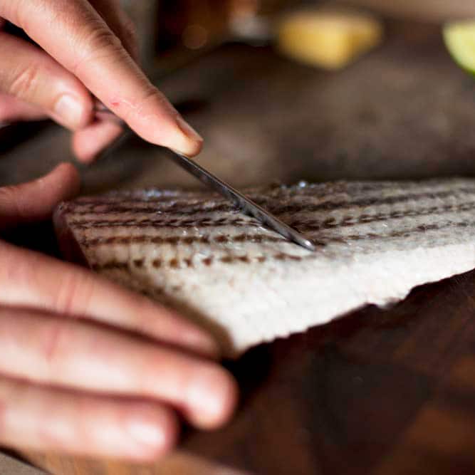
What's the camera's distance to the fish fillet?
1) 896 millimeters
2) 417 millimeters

2)

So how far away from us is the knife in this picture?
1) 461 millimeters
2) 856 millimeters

1)

